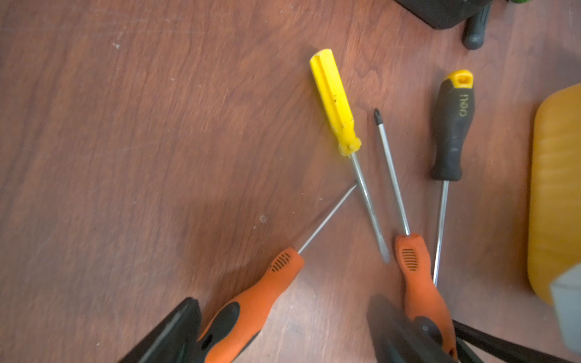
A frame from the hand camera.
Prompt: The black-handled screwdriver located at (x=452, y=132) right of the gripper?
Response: yes

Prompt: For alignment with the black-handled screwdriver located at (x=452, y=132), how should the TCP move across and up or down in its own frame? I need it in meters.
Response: You'd move 0.14 meters right and 0.05 meters up.

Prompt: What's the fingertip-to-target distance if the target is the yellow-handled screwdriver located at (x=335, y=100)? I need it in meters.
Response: My estimate: 0.12 meters.

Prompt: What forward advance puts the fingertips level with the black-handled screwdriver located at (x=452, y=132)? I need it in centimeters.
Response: Close to 11 centimeters.

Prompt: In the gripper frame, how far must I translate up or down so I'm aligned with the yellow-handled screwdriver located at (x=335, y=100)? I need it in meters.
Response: It's 0.07 meters up in the gripper's frame.

